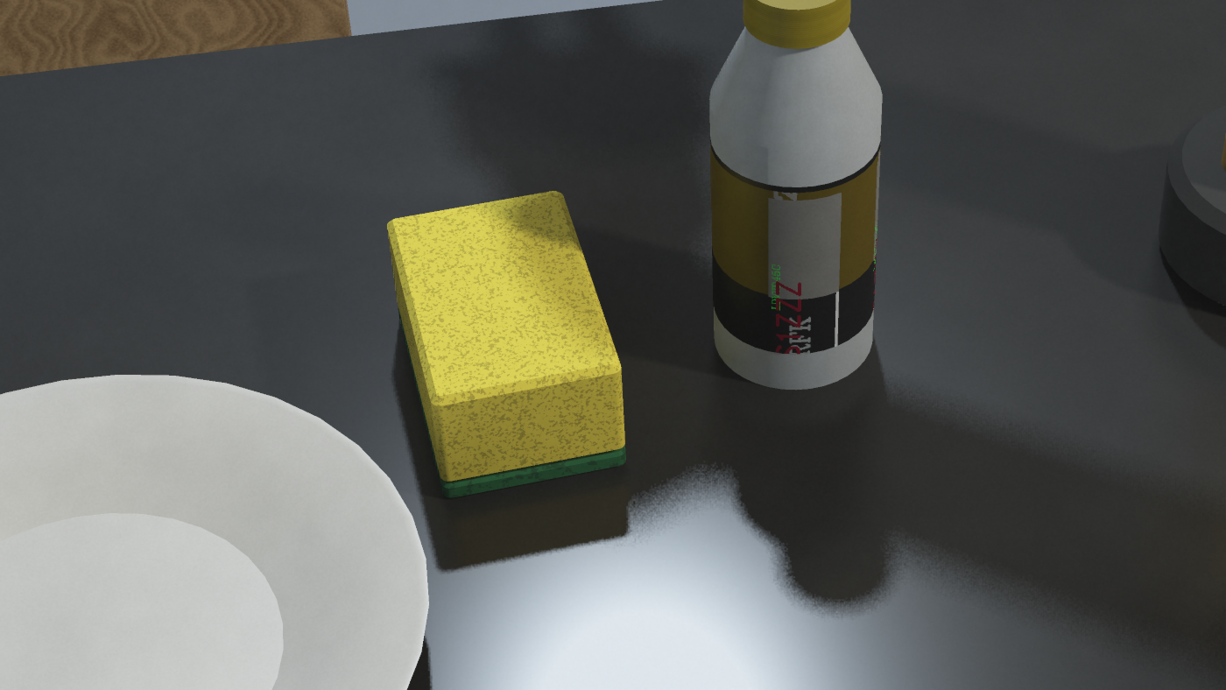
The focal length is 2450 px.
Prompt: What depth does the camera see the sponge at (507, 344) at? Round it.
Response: The sponge at (507, 344) is at a depth of 71 centimetres.

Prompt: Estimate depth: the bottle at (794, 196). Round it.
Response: The estimated depth of the bottle at (794, 196) from the camera is 70 centimetres.

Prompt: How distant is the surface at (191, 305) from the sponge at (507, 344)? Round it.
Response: Straight-line distance, the sponge at (507, 344) to the surface at (191, 305): 13 centimetres.

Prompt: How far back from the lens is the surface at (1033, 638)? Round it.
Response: The distance between the camera and the surface at (1033, 638) comes out to 67 centimetres.

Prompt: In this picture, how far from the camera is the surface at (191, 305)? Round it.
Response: In this image, the depth of the surface at (191, 305) is roughly 79 centimetres.

